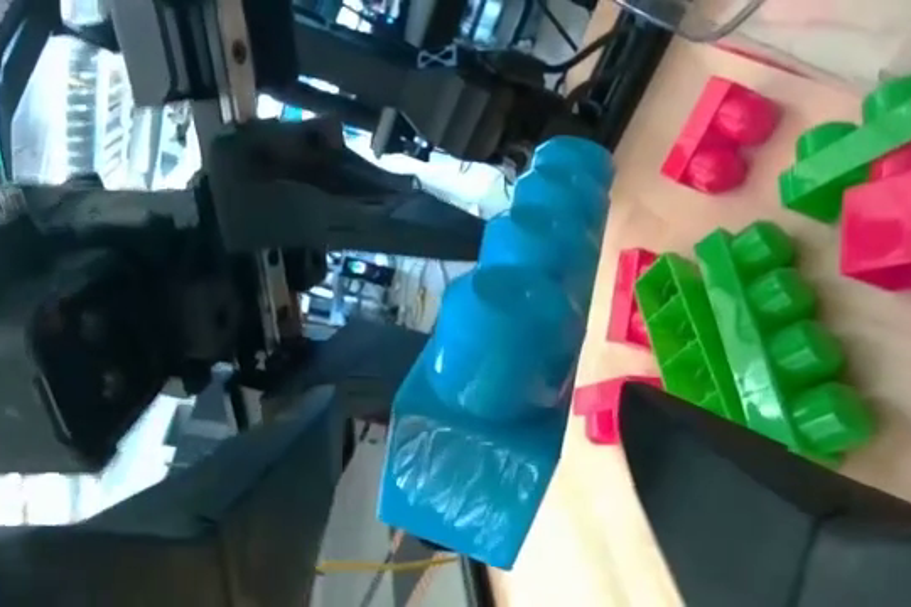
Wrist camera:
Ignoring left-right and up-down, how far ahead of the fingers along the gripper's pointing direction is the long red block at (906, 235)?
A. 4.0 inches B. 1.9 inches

A

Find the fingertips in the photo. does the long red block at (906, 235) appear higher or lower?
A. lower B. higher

B

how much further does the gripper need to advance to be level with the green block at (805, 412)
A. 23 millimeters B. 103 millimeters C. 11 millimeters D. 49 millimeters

B

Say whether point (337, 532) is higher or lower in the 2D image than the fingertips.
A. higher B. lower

B

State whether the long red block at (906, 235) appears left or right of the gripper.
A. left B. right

B

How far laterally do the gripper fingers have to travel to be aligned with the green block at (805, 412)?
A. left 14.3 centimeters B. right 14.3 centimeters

B

